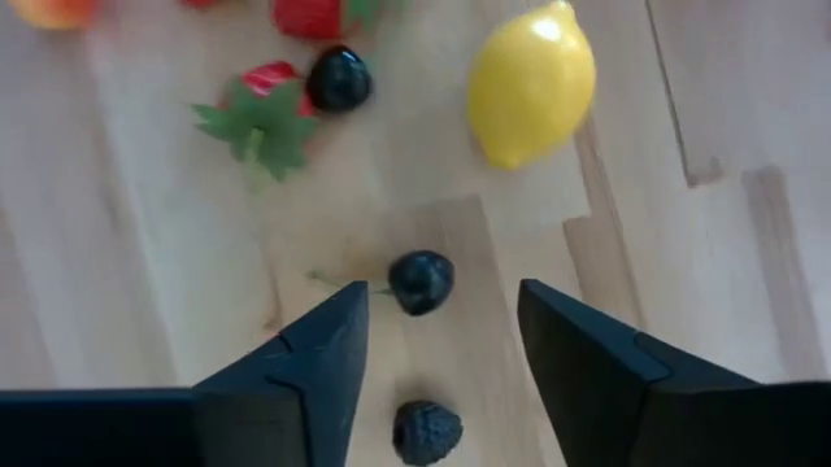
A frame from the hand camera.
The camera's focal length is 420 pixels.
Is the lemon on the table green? No, the lemon is yellow.
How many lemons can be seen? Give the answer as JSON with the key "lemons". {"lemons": 1}
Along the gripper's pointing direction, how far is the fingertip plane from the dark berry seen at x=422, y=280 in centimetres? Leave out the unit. 4.0
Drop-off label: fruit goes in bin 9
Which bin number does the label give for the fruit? The label says the fruit goes in bin 9.
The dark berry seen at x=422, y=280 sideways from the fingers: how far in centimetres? 0.7 to the left
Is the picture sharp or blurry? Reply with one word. Blurry
